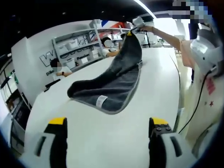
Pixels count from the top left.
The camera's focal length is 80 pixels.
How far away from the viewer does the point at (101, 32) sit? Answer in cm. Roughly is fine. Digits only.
337
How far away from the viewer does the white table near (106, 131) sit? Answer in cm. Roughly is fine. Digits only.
17
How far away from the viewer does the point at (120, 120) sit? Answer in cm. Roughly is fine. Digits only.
19
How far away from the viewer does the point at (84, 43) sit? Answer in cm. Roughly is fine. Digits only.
295
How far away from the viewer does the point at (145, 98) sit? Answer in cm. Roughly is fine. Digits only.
24
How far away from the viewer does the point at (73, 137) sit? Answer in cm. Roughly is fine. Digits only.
16
